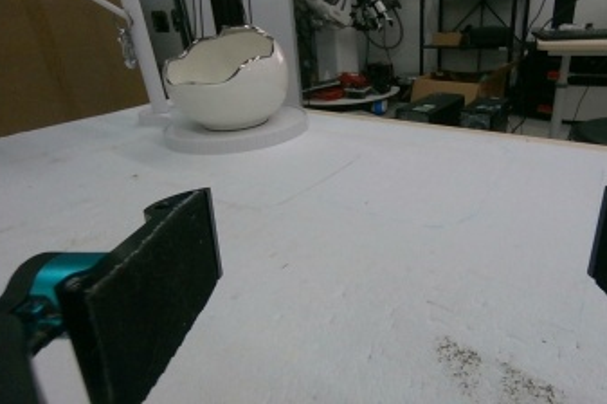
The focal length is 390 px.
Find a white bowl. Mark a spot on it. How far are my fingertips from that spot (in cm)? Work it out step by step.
Where the fingertips would meet: pixel (392, 210), depth ≈ 11.2 cm
White bowl: pixel (236, 89), depth ≈ 39.3 cm
Ahead = object depth - fingertip depth = 39.3 - 11.2 = 28.1 cm
Right of the fingertips ≈ -13.4 cm
Down from the fingertips ≈ -10.5 cm
Total distance = √(ahead² + right² + down²) = √(28.1² + (-13.4)² + (-10.5)²) = 32.9 cm
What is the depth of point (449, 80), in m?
2.69
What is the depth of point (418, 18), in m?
3.21
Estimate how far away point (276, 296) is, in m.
0.20
